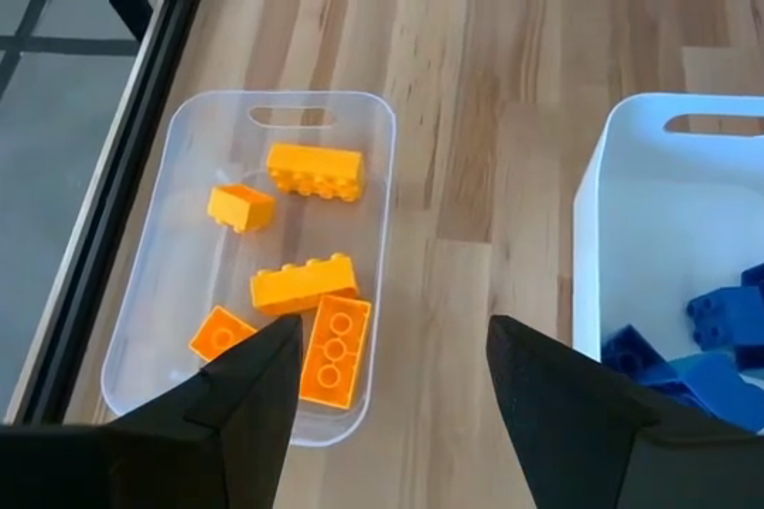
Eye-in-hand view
To correct an aim that landed on the blue block located at (727, 313) when the yellow-orange block located at (331, 372) was the target, which way in the image should it move, left or right?
Answer:
left
Which way would you flick the yellow block located at (311, 170), right or left from the camera's view, to widen its gap to the blue block located at (727, 313)?
Answer:
left
In a Cartesian frame with y pointing up over the image, would subtracting the y of the blue block located at (727, 313) from the y of the yellow block located at (311, 170) give a negative or positive number?
Answer:
positive
